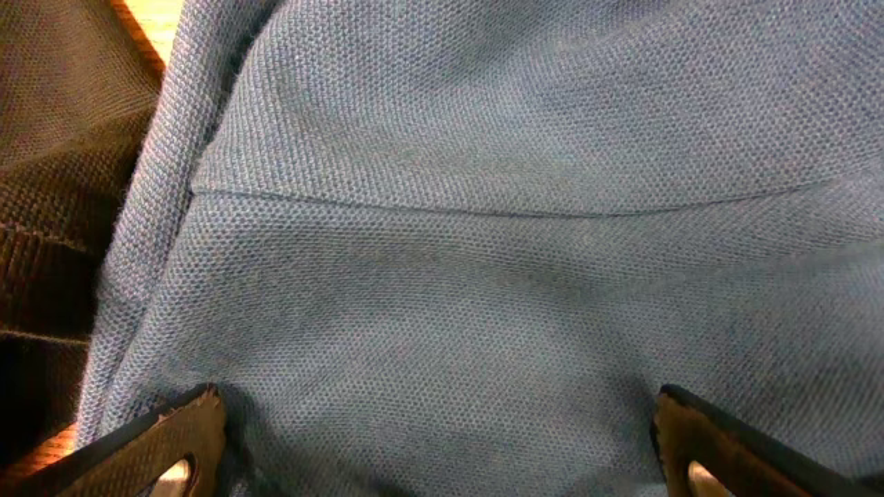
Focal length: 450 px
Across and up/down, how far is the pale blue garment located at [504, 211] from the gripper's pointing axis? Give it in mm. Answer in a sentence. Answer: To line the gripper up with the pale blue garment located at [504, 211] in its own frame, it should move 14 mm to the right and 37 mm up.
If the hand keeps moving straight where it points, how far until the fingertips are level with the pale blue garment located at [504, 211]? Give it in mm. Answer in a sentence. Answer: The axial distance from the jaws to the pale blue garment located at [504, 211] is 19 mm.
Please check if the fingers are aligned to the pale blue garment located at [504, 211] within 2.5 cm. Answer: No.
